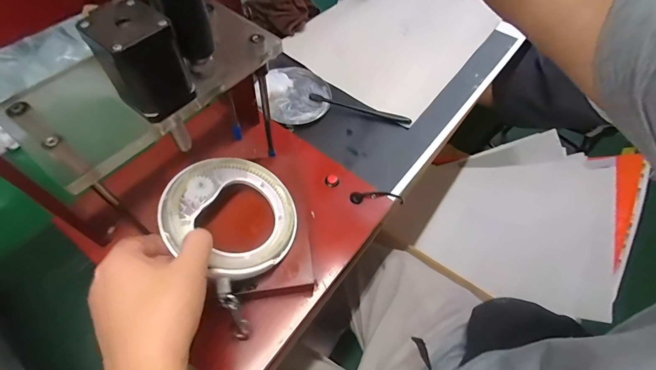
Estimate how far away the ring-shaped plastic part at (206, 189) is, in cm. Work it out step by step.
Endpoints: (156, 218), (297, 218)
Physical span ≈ 14.5 cm
Apparent span = 297 - 156 = 141 px
Focal length ≈ 330 px
Depth = focal length · physical span / apparent span = 330 · 14.5 / 141 = 33.9 cm
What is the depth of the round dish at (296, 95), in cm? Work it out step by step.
Endpoints: (267, 95), (331, 95)
Physical span ≈ 11.1 cm
Apparent span = 331 - 267 = 64 px
Depth = focal length · physical span / apparent span = 330 · 11.1 / 64 = 57.2 cm
